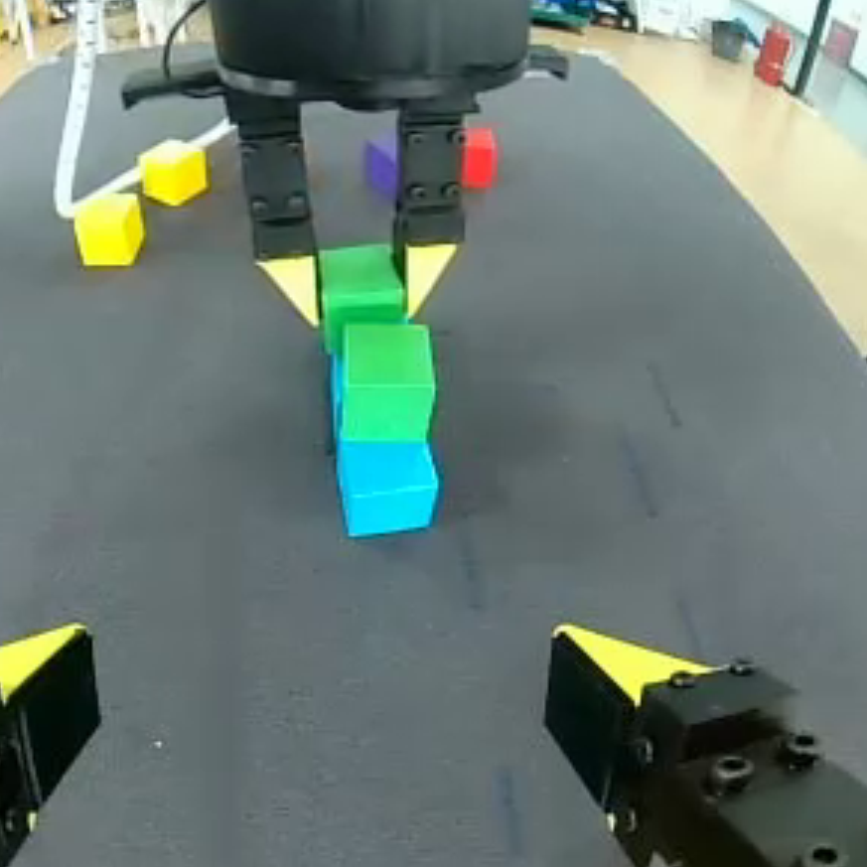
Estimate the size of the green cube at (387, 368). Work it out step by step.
Real size ≈ 4.0 cm
Edge pixels: (387, 326), (387, 442)
Size in pixels = 442 − 326 = 116 px
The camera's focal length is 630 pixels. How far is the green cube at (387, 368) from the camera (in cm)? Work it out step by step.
Depth = focal length × real size / size in pixels = 630 × 4.0 / 116 = 21.7 cm
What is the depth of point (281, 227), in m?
0.208
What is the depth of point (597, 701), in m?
0.082
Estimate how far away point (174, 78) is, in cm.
16.2
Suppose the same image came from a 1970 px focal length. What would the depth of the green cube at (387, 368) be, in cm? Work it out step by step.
Depth = focal length × real size / size in pixels = 1970 × 4.0 / 116 = 67.9 cm
